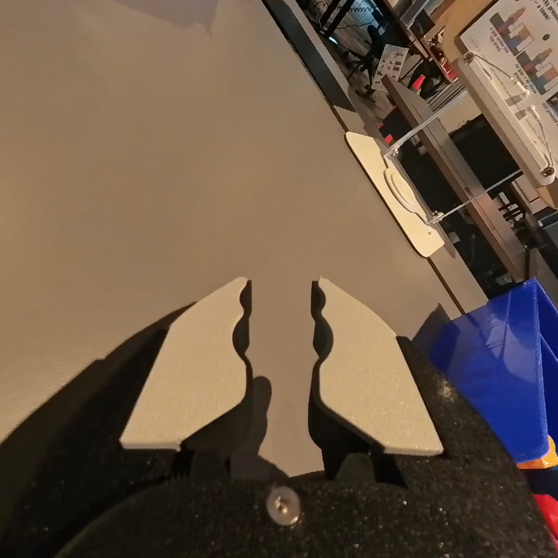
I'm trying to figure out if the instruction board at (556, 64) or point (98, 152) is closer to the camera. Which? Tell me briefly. point (98, 152)
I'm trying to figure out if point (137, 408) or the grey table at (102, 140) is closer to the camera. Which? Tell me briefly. point (137, 408)
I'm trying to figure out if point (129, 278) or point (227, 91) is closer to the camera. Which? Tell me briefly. point (129, 278)
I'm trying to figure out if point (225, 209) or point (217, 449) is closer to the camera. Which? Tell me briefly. point (217, 449)
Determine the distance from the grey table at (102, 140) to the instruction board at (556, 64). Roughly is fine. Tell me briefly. 543 mm or so.
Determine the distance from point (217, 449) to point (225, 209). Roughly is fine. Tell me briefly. ~182 mm
